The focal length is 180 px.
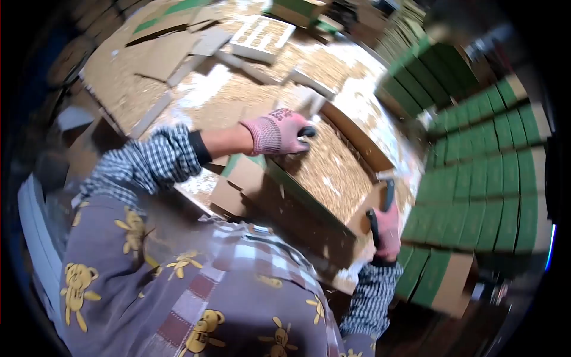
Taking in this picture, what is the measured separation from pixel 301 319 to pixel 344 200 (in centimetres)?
31.4

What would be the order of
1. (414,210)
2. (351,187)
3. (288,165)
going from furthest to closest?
(414,210), (351,187), (288,165)

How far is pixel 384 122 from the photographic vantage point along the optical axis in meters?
0.759

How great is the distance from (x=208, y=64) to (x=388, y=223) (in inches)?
33.06

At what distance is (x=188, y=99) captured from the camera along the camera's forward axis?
0.608 m

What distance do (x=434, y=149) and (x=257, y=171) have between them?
938 mm

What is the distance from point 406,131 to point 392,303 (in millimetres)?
913

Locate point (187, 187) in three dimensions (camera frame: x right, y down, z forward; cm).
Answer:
(-32.2, 3.0, 56.5)

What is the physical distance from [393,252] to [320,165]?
253 millimetres

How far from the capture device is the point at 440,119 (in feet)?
2.344

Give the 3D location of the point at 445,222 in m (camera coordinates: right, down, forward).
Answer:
(0.640, 0.173, 0.481)

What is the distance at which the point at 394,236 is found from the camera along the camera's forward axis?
298 millimetres

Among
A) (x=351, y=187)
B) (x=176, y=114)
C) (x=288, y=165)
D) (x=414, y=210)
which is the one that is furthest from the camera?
(x=414, y=210)

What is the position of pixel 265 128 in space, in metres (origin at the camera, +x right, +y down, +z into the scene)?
(-0.024, -0.072, 0.259)

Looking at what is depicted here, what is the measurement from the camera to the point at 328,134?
41.5 centimetres

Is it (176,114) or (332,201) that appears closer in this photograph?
(332,201)

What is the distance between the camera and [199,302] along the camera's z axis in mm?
126

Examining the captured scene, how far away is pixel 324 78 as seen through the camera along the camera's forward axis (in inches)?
25.36

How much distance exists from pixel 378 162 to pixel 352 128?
4.16 inches

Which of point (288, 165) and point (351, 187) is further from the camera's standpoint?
point (351, 187)

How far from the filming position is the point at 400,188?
0.733m

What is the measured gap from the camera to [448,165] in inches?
23.65

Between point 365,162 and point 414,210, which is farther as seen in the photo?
point 414,210
